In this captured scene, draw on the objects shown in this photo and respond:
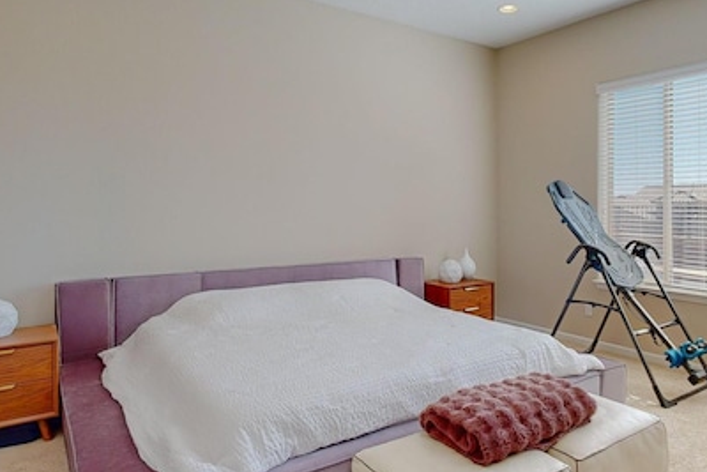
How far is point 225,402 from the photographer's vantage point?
6.38 ft

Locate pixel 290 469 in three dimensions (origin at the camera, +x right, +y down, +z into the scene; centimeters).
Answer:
(-20, 77, 182)

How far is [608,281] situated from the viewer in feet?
10.1

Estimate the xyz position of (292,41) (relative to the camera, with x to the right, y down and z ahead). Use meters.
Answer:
(-0.44, -1.44, 3.79)

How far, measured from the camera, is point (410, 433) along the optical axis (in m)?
2.06

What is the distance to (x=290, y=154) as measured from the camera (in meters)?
3.83

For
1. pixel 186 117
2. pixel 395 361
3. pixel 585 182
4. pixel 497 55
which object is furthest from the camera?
pixel 497 55

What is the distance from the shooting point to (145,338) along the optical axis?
288 centimetres

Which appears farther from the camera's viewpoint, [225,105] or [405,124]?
[405,124]

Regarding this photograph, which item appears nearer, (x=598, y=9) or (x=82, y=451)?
(x=82, y=451)

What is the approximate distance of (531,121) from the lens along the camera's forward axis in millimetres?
4574

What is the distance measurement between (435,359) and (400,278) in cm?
187

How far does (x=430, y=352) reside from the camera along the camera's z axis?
7.94ft

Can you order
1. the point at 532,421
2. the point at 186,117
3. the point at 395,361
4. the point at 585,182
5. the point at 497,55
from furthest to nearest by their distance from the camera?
the point at 497,55 → the point at 585,182 → the point at 186,117 → the point at 395,361 → the point at 532,421

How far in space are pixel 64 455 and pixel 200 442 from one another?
117cm

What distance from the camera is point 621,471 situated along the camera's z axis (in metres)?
1.82

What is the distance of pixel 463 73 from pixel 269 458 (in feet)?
12.8

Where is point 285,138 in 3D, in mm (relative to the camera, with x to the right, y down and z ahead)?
(-480, -716, 3805)

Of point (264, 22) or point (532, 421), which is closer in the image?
point (532, 421)

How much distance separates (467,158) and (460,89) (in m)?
0.65

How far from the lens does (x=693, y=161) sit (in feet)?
11.3

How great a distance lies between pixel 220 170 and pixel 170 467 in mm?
2163

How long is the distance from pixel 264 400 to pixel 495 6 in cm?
333
